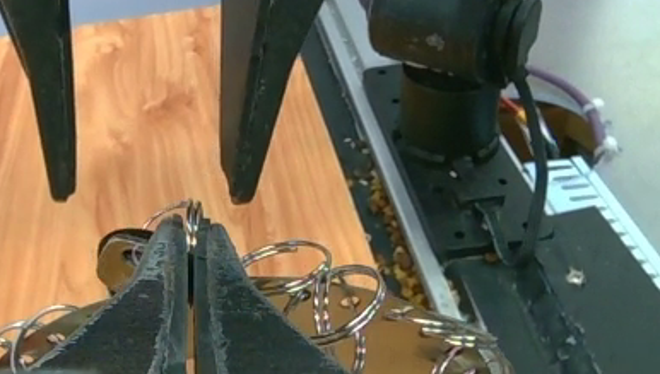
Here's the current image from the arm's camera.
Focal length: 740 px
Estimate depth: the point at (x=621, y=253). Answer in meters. The depth is 0.449 meters.
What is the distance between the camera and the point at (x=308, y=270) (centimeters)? Roughly 44.1 centimeters from the viewpoint.
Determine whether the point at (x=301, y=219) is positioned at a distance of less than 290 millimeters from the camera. No
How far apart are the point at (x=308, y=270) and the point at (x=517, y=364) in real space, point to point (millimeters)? The distance is about 121 millimeters.
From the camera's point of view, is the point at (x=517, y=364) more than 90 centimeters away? No
